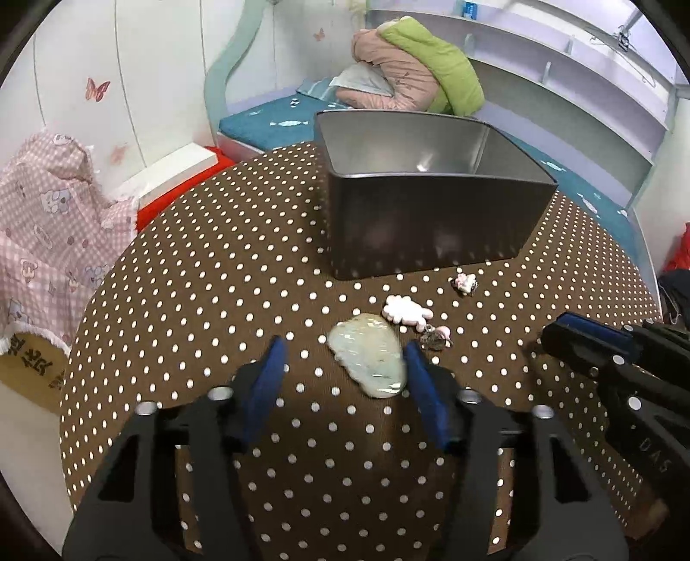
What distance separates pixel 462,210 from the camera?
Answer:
4.8 in
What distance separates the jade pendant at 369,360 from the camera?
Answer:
4.7 in
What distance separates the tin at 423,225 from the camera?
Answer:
5.0 in
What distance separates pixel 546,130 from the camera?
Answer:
37.5 in
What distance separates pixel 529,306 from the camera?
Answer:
5.6 in
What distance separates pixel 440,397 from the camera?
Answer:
2.9 in
